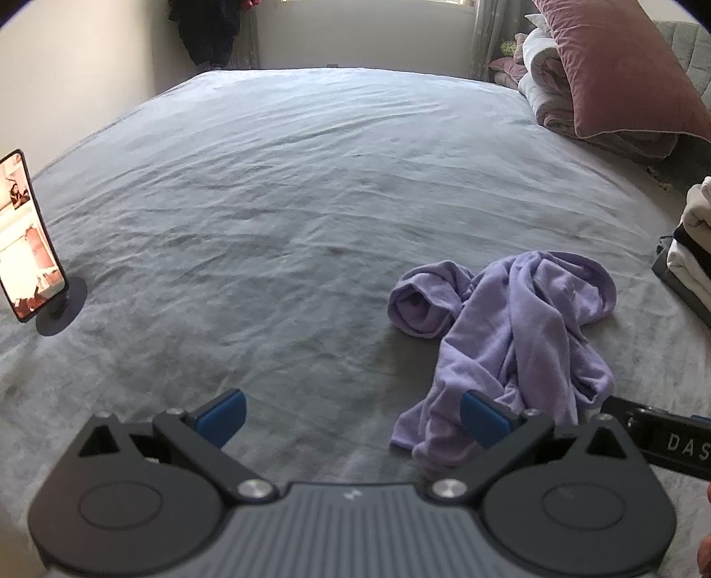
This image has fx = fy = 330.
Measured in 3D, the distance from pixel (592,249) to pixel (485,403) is 34.6 centimeters.
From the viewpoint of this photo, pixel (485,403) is 11.9 centimeters away.
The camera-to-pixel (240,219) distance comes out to 34.8 centimeters.
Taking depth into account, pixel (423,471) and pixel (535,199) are 40.0 centimeters apart.
